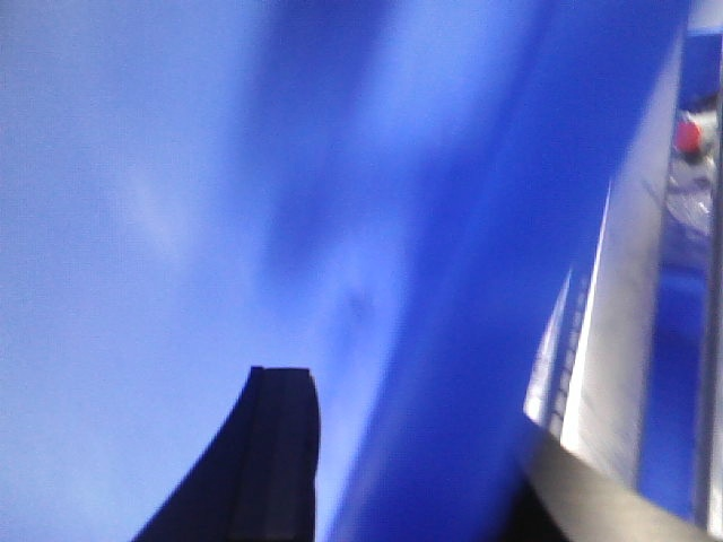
Which is nearest the camera out of the steel rail @ <633, 372> and the spot at <254, 294>? Tell me briefly.

It's the spot at <254, 294>.

Camera-to-spot at <493, 25> range? Tell me briefly.

Around 16.5 cm.

Guess how far the spot at <236, 193> is from the lens. Tell me briefly.

About 20.0 cm from the camera.

How far away from the viewer does the spot at <231, 33> sit? Tell me briefly.

The spot at <231, 33> sits about 19.6 cm away.

how far apart the steel rail @ <633, 372> and the spot at <537, 80>
Tell me briefly.

~17.6 cm

Could you estimate how much farther the spot at <482, 312> is from the camera than the spot at <516, 430>? Tell me briefly.

Roughly 2.9 cm farther from the camera.

How far is the spot at <537, 80> from me, looking through this camera? Tell me briefly.

Roughly 15.4 cm from the viewpoint.

